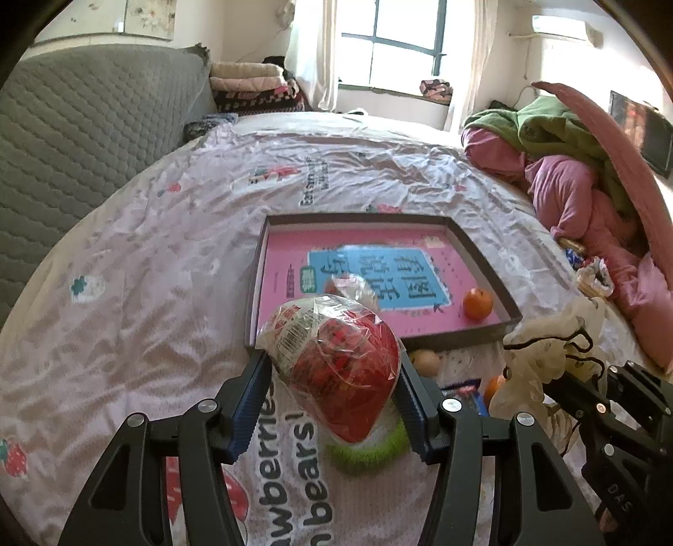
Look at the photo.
In camera coordinates, the spot at pixel (549, 215) has a depth of five hundred sixteen millimetres.
The estimated distance from the spot at pixel (308, 277) to the spot at pixel (539, 285) is three hundred eighty-seven millimetres.
The real-world distance between the spot at pixel (292, 193) and the spot at pixel (356, 278) is approximately three hundred six millimetres.
Seen from the camera, the spot at pixel (328, 382) lies at a depth of ninety-one millimetres.
Between the spot at pixel (292, 193) and the spot at pixel (356, 278), the one closer to the camera is the spot at pixel (356, 278).
The distance from the camera to the spot at pixel (308, 277) is three hundred twenty millimetres.
From the lens, the spot at pixel (543, 287) is about three hundred forty millimetres away.
Relative to the camera, the spot at pixel (539, 285) sits at a depth of three hundred forty-four millimetres.
